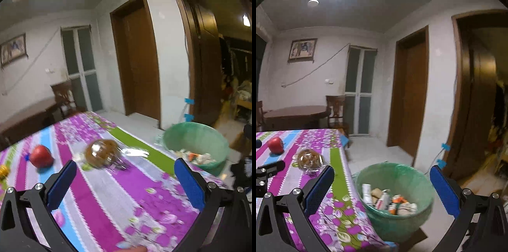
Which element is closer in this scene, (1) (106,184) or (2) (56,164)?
(1) (106,184)

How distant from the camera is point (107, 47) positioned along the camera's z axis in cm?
206.6

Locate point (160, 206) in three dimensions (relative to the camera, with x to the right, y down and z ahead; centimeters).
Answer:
(6.5, 14.9, 17.8)

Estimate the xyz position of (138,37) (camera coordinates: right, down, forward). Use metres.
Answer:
(0.204, -1.503, 1.606)

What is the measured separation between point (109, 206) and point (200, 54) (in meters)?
1.60

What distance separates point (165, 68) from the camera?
1309 mm

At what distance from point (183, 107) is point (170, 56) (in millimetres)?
645

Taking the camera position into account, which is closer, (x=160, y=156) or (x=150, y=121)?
(x=160, y=156)

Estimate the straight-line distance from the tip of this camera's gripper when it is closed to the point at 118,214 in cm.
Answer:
13.5

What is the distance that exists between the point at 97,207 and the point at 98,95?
8.874ft

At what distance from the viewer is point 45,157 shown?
0.971 feet

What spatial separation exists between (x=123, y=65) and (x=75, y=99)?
4.034 feet

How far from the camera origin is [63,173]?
0.261 ft

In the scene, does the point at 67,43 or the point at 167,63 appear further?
the point at 67,43

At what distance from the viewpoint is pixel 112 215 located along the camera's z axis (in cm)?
17.6

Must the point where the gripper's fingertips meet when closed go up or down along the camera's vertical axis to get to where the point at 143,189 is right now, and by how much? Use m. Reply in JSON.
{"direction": "down", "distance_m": 0.094}

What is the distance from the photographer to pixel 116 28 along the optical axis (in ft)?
5.47

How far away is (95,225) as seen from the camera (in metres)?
0.16

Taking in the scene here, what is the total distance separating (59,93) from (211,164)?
7.932 feet

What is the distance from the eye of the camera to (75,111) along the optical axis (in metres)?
2.01

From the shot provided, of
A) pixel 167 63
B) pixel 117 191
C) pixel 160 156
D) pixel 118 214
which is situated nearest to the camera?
pixel 118 214

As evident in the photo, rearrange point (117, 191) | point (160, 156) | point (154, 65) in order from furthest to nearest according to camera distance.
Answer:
point (154, 65) > point (160, 156) > point (117, 191)

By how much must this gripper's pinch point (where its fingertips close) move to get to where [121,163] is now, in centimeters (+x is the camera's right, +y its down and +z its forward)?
(-1.1, 5.9, 17.1)

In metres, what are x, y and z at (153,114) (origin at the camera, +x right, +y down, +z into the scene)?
(0.507, -0.210, 2.126)

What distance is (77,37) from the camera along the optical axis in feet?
6.22

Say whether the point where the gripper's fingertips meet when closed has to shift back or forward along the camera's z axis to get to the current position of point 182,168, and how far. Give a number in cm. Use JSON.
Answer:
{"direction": "back", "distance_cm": 4.1}

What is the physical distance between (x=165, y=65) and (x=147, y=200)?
1.49 metres
